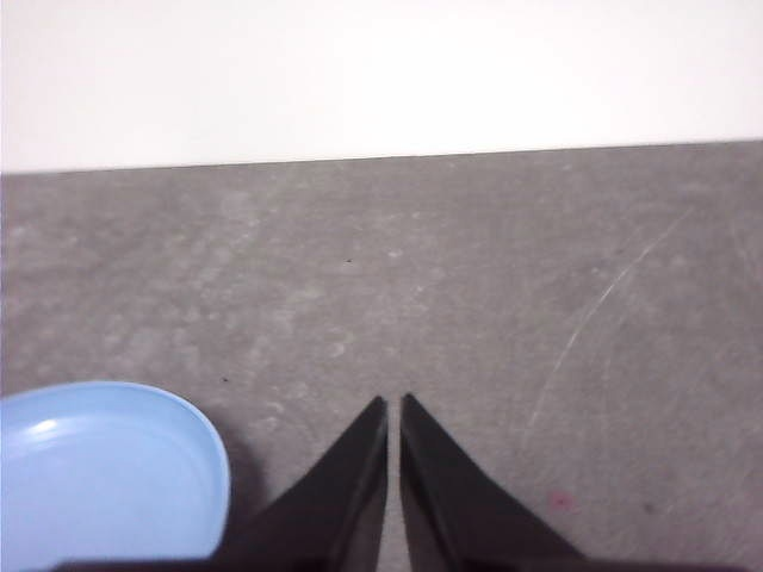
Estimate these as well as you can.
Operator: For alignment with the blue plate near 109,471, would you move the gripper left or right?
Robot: Left
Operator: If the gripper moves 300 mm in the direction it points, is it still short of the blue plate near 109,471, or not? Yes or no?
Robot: No
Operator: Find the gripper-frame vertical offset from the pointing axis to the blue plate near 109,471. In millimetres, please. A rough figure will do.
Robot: Down by 121 mm
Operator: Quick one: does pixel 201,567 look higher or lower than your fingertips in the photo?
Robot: Lower
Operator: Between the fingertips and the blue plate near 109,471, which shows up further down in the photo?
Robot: The blue plate near 109,471
